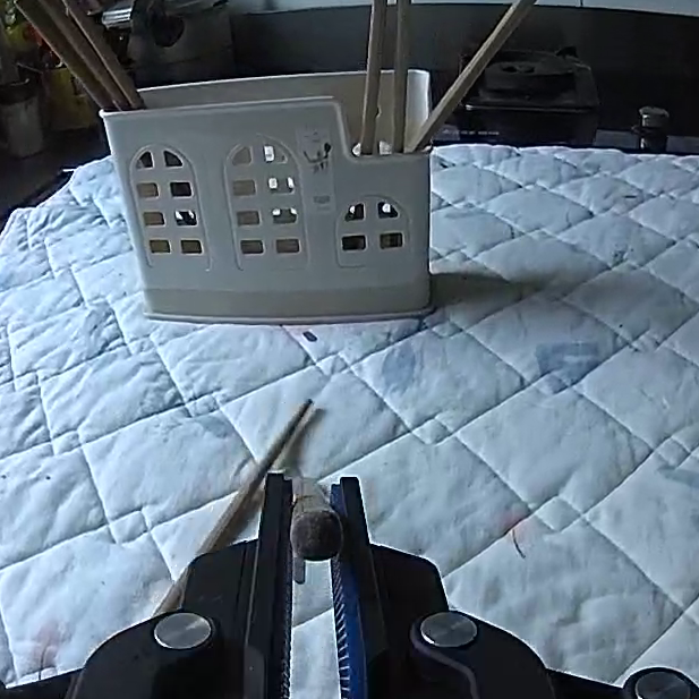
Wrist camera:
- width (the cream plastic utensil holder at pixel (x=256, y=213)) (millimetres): 186
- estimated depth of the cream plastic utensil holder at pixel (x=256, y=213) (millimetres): 409
